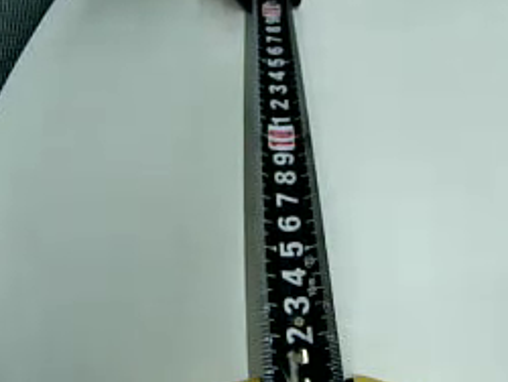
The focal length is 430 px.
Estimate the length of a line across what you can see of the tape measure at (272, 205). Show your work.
Real span ≈ 2.7 cm
Endpoints: (248, 209), (318, 200)
Span in the image = √((318 - 248)² + (209 - 200)²) = 71 px
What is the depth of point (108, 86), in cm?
20.7
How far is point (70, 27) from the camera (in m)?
0.250
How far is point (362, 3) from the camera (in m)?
0.269
